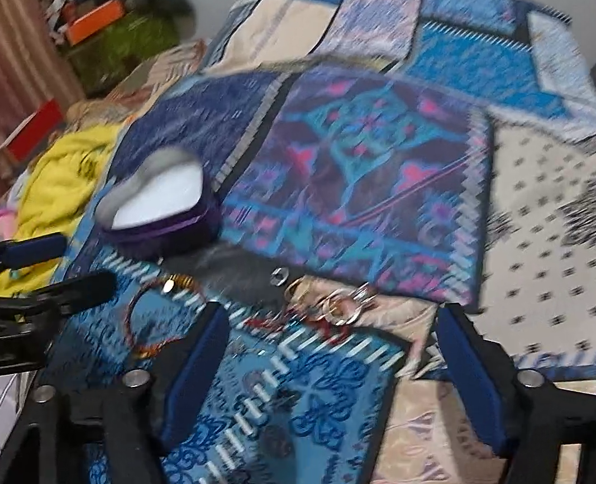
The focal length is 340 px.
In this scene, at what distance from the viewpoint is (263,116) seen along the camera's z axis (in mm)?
318

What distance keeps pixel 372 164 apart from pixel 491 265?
117 mm

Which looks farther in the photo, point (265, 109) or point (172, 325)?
point (265, 109)

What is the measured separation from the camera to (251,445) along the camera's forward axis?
0.145 m

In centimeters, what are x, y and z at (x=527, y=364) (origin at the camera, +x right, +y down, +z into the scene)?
(10.8, 6.1, 13.1)

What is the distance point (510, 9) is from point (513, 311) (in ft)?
2.231

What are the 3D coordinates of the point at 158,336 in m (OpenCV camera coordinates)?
(-0.089, 0.060, 0.200)

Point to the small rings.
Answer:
(349, 302)

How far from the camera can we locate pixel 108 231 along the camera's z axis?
0.231 meters

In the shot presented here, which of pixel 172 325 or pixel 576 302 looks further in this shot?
pixel 172 325

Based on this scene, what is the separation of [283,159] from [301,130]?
33mm

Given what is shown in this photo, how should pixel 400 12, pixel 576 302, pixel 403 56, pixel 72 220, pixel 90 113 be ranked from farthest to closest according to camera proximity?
pixel 90 113 > pixel 400 12 > pixel 403 56 > pixel 72 220 > pixel 576 302

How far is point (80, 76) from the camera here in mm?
1425

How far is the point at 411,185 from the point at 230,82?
236 millimetres

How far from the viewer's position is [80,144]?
1.672 ft

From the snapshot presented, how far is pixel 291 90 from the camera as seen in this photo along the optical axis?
323mm

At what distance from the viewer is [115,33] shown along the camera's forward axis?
120.7 cm

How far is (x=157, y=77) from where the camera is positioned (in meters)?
0.981
